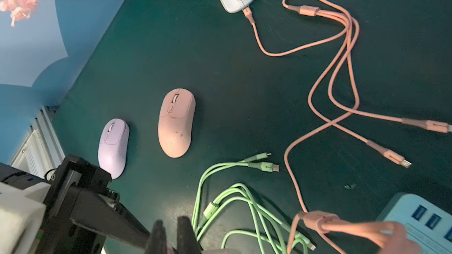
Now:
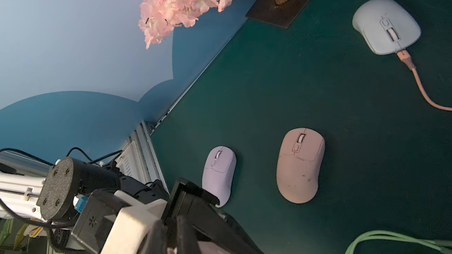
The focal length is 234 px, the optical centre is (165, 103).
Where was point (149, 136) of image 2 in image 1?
[50, 121]
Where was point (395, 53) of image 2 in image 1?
[242, 11]
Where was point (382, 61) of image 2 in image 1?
[234, 18]
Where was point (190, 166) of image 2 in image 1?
[90, 146]
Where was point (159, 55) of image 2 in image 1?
[41, 31]
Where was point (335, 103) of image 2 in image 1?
[202, 61]
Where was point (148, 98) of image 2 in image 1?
[43, 81]
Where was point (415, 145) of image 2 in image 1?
[254, 89]
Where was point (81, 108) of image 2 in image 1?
out of view
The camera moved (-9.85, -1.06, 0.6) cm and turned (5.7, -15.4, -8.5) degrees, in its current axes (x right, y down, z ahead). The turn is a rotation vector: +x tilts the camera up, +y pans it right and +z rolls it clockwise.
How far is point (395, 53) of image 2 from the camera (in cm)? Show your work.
Match in image 1: (242, 11)
Lens distortion: small, but non-square pixels can throw off triangulation
Depth by eye ~ 35.9 cm
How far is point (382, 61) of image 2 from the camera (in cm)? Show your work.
Match in image 1: (234, 18)
Lens distortion: small, but non-square pixels can throw off triangulation
Depth by eye ~ 36.8 cm
